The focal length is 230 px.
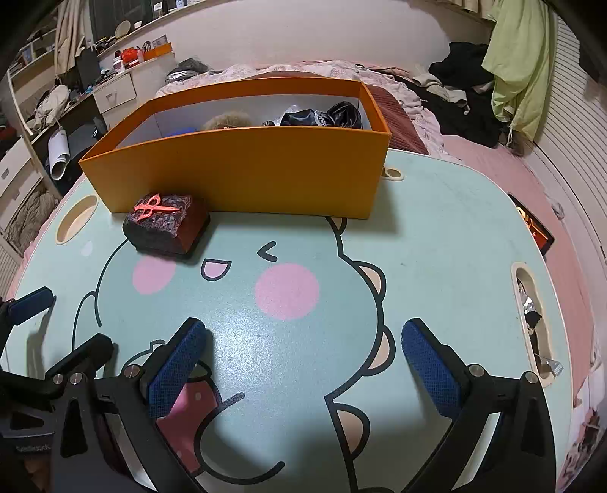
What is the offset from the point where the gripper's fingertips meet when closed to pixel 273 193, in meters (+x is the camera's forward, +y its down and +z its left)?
(0.010, -0.074, 0.019)

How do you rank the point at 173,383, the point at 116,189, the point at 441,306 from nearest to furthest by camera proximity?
the point at 173,383
the point at 441,306
the point at 116,189

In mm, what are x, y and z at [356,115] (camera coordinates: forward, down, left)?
(161, -112, -43)

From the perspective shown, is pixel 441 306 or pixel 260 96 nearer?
pixel 441 306

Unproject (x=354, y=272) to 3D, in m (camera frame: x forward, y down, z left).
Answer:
(0.132, 0.010, -0.030)

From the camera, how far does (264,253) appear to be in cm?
13.9

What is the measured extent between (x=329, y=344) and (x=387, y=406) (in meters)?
0.04

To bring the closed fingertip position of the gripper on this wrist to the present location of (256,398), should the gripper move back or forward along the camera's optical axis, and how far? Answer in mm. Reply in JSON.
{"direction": "back", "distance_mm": 38}

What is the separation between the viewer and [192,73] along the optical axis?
3.054 feet

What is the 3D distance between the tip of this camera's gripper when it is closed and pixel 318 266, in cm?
3.1

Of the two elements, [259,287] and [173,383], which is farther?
[259,287]

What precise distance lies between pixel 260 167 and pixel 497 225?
206 mm

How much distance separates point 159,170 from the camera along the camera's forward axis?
0.12m

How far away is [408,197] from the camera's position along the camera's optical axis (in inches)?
6.81

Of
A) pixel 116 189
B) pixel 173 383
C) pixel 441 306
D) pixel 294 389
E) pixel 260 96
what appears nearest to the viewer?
pixel 173 383

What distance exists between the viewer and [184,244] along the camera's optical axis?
128 mm

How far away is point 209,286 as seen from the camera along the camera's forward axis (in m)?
0.13

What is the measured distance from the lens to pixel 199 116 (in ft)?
0.67

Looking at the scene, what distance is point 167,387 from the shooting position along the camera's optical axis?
2.51 inches

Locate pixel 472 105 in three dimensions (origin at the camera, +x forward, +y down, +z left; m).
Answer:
(0.651, -0.644, -0.737)

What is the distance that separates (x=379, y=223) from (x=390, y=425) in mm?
125

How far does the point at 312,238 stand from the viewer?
0.481ft

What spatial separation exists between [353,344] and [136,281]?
139 millimetres

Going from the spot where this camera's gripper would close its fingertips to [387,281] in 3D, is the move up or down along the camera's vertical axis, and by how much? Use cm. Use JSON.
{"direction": "up", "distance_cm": 2.1}

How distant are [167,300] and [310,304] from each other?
0.08m

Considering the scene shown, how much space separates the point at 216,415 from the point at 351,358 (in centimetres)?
7.0

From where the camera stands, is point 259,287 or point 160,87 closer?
point 259,287
